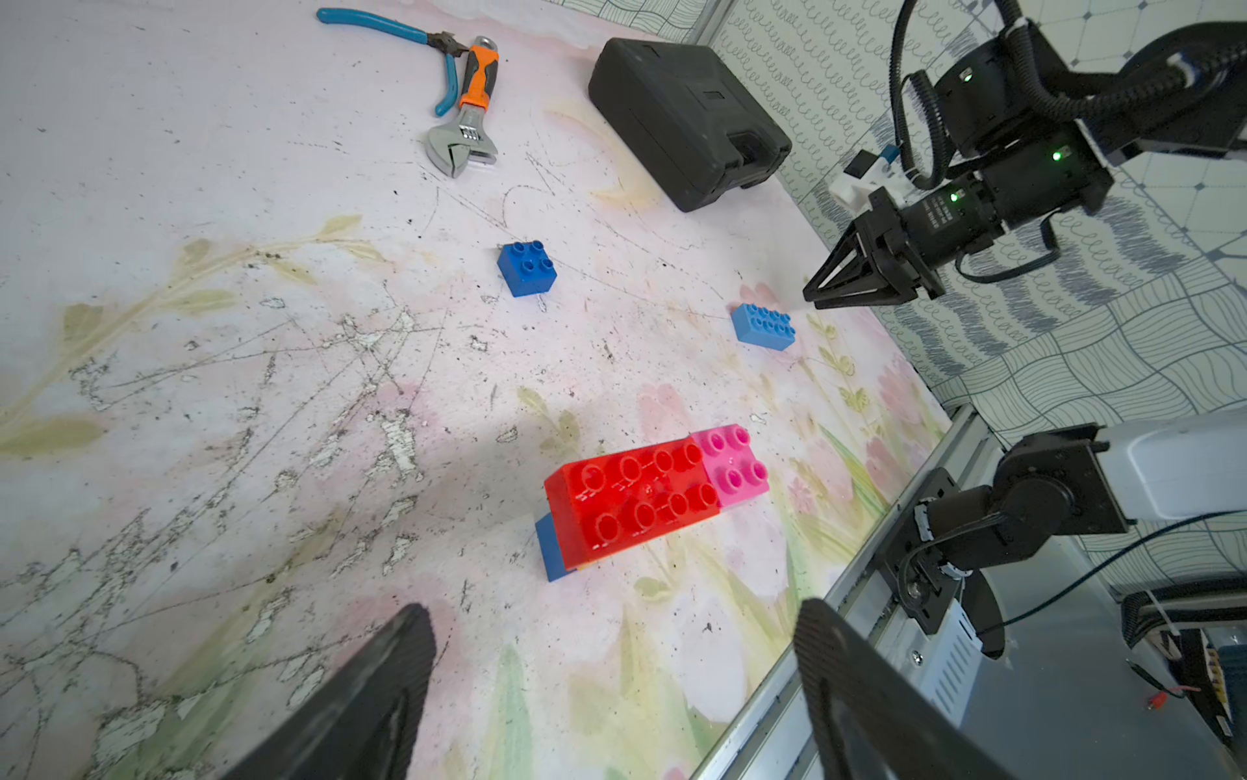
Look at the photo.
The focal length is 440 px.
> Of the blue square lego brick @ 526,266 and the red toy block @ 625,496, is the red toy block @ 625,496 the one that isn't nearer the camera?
No
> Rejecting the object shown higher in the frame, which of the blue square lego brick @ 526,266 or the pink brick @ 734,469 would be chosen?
The pink brick
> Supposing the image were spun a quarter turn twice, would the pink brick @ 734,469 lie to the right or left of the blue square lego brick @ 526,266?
Left
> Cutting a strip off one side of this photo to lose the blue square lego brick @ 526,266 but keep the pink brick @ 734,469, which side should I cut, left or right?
Left
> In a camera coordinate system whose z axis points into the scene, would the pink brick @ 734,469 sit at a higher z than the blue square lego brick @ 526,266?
No
